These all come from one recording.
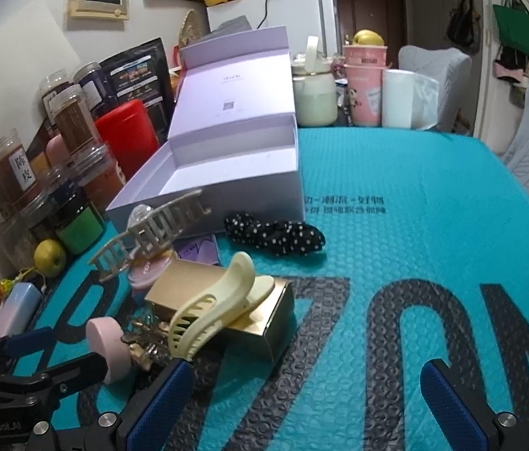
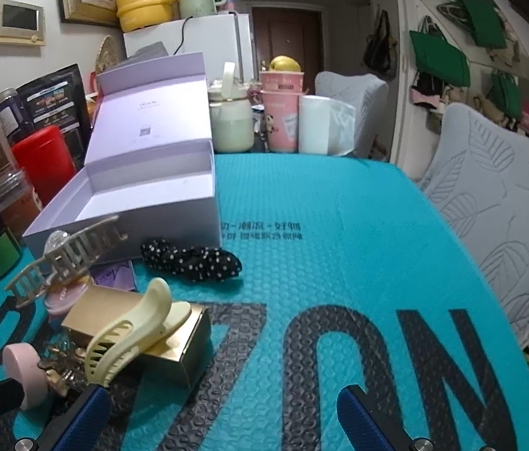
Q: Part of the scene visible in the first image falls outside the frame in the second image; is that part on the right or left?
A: left
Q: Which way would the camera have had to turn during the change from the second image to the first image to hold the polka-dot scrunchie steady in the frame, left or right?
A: right
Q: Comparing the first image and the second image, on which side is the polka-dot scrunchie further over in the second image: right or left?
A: left
